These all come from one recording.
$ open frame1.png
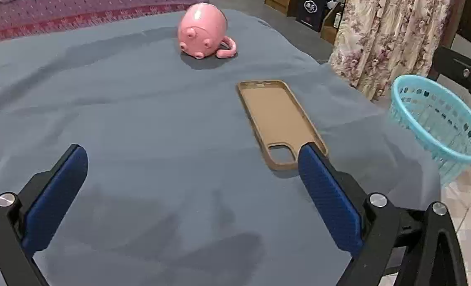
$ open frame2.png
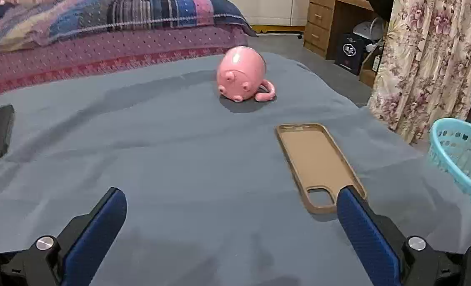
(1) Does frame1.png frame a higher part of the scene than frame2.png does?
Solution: No
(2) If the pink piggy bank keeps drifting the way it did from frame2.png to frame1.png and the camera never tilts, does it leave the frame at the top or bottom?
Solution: Top
